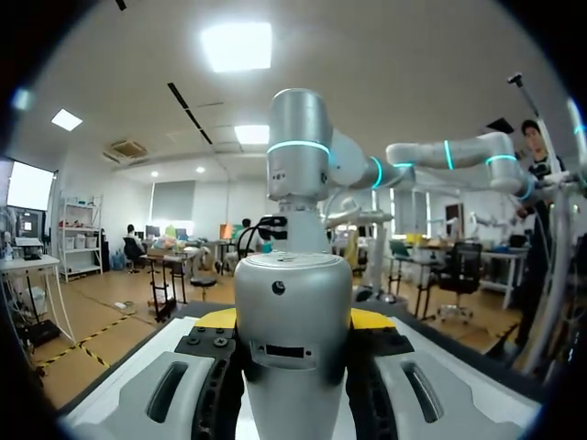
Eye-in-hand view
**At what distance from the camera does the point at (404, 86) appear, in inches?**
The depth is 60.1 in.

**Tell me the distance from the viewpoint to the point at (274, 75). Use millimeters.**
Roughly 1612 mm.

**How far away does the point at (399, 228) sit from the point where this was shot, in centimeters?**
It's roughly 476.5 cm from the lens.

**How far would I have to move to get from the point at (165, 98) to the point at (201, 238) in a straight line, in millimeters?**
Approximately 3557 mm.

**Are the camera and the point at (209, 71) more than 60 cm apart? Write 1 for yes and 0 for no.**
1

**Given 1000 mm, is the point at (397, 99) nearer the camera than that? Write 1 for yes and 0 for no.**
0

